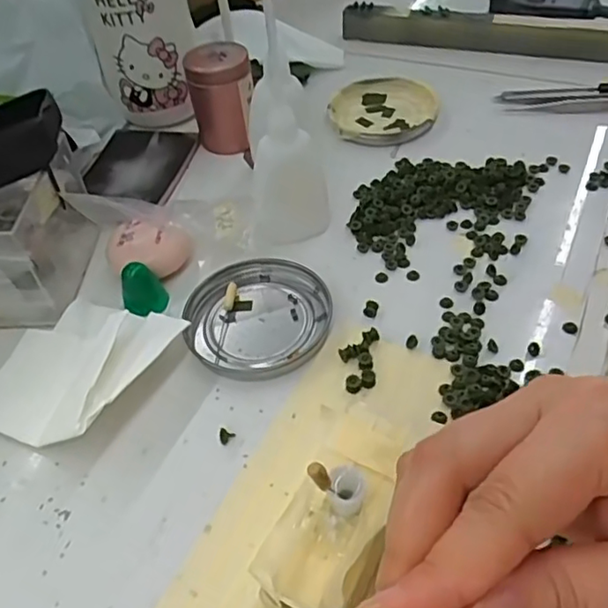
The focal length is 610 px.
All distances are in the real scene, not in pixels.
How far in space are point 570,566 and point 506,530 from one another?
0.022 m

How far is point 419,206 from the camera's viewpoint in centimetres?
38.0

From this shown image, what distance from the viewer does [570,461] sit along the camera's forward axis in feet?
0.497

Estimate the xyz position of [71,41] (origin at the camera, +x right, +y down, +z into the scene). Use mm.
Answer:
(-168, -189, 441)

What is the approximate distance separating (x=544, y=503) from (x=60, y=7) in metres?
0.444

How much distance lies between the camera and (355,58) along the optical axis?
0.525 metres

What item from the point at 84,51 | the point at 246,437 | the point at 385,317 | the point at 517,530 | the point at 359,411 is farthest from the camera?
the point at 84,51

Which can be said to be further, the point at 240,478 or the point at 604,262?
the point at 604,262

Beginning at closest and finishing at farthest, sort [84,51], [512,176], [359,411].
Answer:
[359,411], [512,176], [84,51]

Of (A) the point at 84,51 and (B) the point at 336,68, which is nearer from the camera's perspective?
(A) the point at 84,51

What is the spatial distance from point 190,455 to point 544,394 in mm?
169

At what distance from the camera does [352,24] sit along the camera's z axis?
539 millimetres

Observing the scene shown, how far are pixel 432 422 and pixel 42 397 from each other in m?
0.191

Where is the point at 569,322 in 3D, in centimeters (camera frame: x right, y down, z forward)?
(13.7, 1.0, 31.5)

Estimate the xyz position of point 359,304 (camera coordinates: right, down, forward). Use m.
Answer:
(0.030, 0.000, 0.334)

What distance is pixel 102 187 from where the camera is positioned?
1.375 ft

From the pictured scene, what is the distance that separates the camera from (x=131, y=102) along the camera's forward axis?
0.458 meters

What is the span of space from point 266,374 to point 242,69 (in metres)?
0.221

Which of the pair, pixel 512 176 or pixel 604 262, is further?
pixel 512 176

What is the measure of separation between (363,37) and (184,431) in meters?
0.407

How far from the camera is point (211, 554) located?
253 millimetres

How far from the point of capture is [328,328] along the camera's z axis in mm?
325

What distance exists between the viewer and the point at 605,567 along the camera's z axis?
15.2 cm
